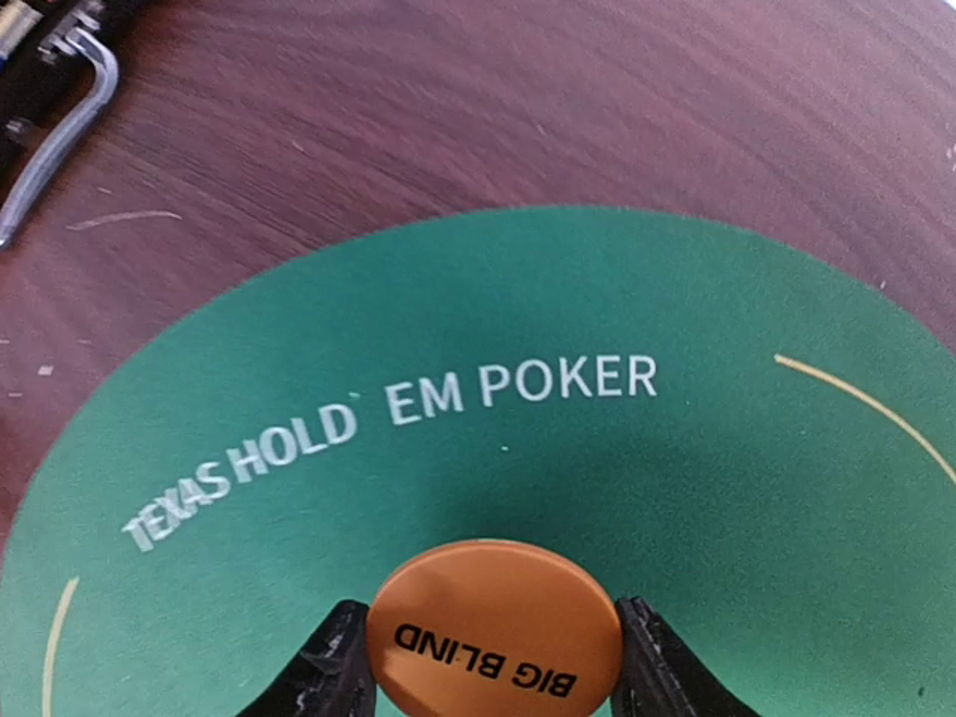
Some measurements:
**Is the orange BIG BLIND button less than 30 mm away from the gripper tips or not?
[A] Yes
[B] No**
[A] Yes

